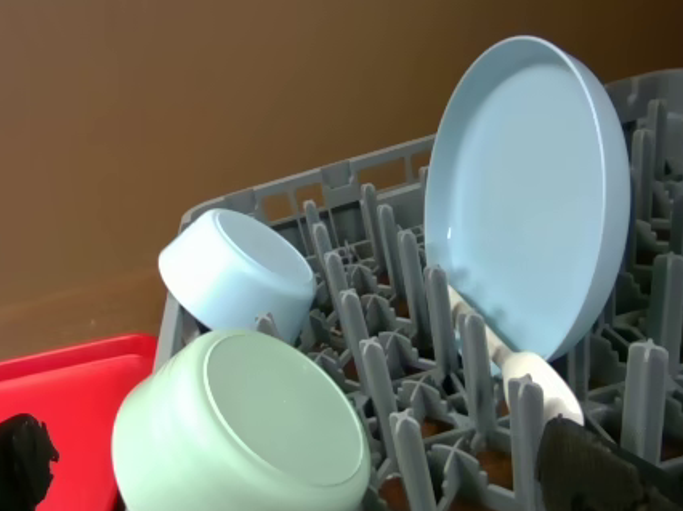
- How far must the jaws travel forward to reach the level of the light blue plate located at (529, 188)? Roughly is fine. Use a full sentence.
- The gripper's remaining advance to be level with the light blue plate is 214 millimeters.
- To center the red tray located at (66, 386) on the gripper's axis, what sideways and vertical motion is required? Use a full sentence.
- To center the red tray located at (66, 386) on the tool axis, the gripper moves 202 millimeters left and 228 millimeters down.
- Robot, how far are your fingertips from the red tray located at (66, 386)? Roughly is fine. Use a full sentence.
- The straight-line distance between the gripper tips and the red tray is 424 millimeters.
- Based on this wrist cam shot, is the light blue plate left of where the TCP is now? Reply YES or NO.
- NO
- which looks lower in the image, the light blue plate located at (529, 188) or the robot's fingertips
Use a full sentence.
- In the image, the robot's fingertips appear lower than the light blue plate located at (529, 188).
